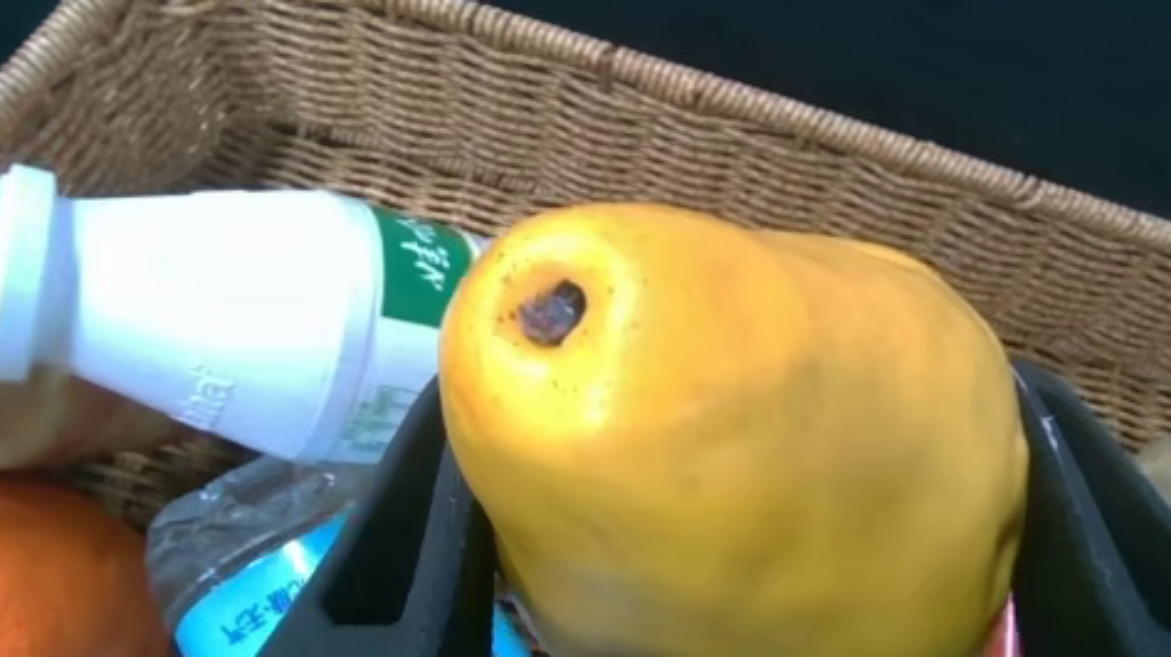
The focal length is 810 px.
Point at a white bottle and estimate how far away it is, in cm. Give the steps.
Position in the image: (240, 305)
Opposite edges: (156, 409), (214, 192)
Apparent size = sqrt((214 - 156)^2 + (409 - 192)^2) = 225 px
Physical size: about 3.7 cm
Distance = focal length * physical size / apparent size = 810 * 3.7 / 225 = 13.3 cm
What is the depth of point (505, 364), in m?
0.074
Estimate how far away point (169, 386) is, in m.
0.128
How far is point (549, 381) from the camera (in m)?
0.072
